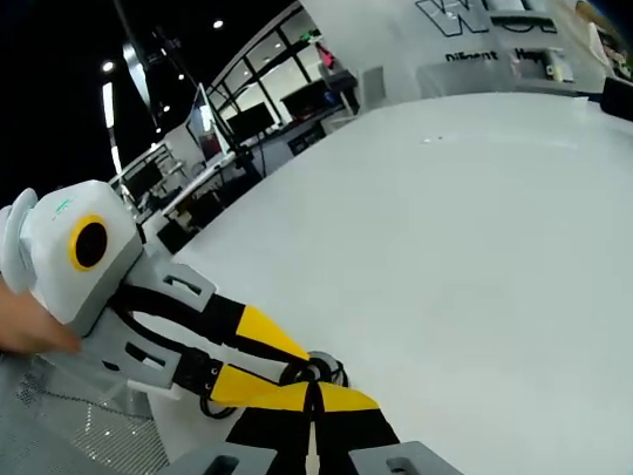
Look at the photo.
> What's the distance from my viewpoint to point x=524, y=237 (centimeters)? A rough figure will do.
15 centimeters
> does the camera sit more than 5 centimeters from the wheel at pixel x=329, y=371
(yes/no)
Yes
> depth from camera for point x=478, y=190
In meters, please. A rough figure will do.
0.23 meters
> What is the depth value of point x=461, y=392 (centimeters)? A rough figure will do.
10 centimeters
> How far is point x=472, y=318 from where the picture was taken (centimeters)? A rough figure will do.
13 centimeters
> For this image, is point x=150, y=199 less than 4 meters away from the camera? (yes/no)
Yes
